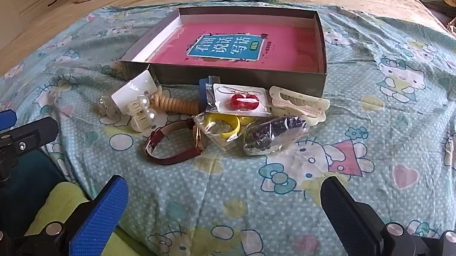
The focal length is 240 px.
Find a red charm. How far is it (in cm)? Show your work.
Location: (240, 102)
Edges: (230, 101), (259, 102)
Apparent size = √((259 - 230)² + (102 - 101)²) = 29 px
True size ≈ 3.3 cm
Depth = focal length · true size / apparent size = 240 · 3.3 / 29 = 27.3 cm
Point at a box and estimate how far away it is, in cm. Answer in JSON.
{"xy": [249, 46], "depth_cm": 38.7}
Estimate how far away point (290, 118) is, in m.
0.248
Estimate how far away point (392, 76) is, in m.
0.300
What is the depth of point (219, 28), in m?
0.460
